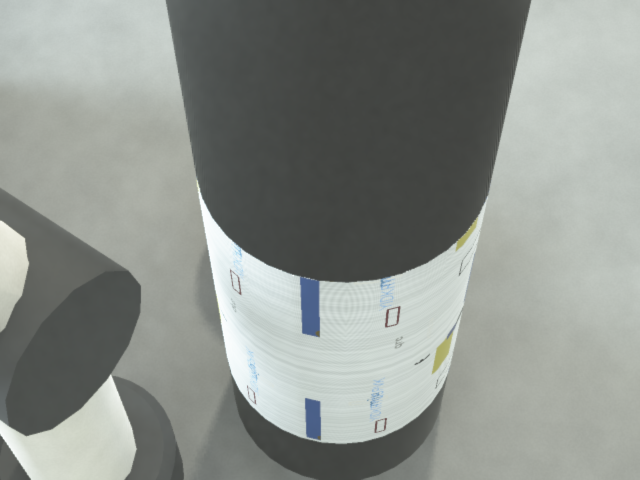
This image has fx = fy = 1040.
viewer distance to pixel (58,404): 11 inches.
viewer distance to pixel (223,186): 11 inches.
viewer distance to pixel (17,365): 10 inches.
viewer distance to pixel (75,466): 14 inches.
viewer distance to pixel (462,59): 9 inches.
